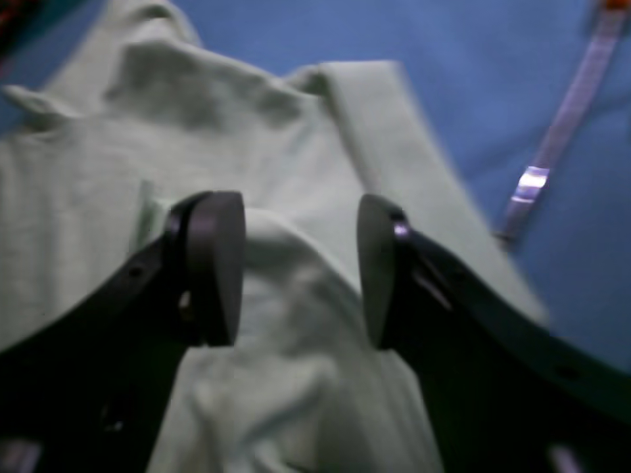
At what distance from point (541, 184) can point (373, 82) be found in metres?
0.103

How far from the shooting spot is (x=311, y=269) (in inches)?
6.98

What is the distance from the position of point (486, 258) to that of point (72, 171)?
0.312 metres

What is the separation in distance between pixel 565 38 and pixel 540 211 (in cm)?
9.6

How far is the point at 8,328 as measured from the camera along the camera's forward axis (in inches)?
9.92

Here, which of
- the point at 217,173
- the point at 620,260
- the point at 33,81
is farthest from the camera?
the point at 33,81

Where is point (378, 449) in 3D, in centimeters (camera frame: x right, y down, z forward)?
(2.6, 8.9, 15.1)

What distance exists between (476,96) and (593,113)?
0.174 ft

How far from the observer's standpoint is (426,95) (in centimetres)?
20.9

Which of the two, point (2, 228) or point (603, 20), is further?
point (2, 228)

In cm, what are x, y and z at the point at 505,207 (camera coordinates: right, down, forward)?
(9.0, -1.4, 17.5)

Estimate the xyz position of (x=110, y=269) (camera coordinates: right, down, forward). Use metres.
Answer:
(-0.140, 0.022, 0.239)

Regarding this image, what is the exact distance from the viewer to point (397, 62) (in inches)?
8.79

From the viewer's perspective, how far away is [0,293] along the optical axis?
0.883 ft

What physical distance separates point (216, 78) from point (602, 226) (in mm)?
231

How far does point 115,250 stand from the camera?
0.243 m

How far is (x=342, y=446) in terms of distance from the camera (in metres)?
0.155

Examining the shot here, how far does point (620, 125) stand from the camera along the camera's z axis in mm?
169

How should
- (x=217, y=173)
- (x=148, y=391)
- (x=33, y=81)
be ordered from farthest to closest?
1. (x=33, y=81)
2. (x=217, y=173)
3. (x=148, y=391)

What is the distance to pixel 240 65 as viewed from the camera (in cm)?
23.5

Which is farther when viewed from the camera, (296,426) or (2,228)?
(2,228)

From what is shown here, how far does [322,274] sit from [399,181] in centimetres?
6.3
